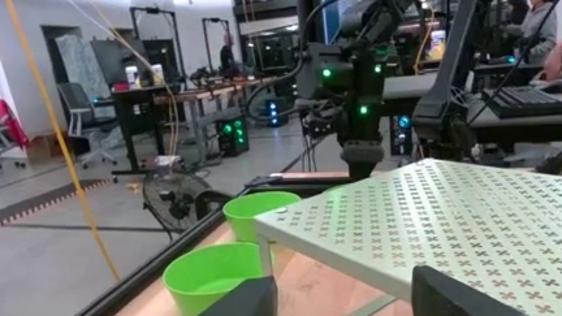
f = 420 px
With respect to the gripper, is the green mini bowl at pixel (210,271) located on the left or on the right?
left
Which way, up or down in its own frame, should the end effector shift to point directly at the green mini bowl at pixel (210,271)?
down
